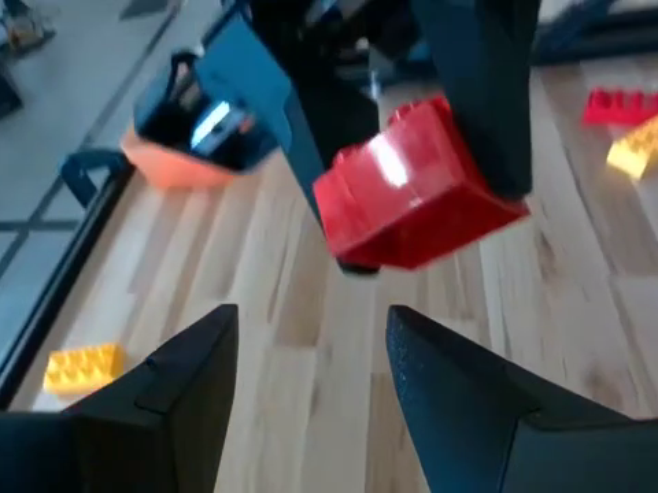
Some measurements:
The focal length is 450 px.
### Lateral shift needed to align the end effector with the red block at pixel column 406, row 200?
right by 0.013 m

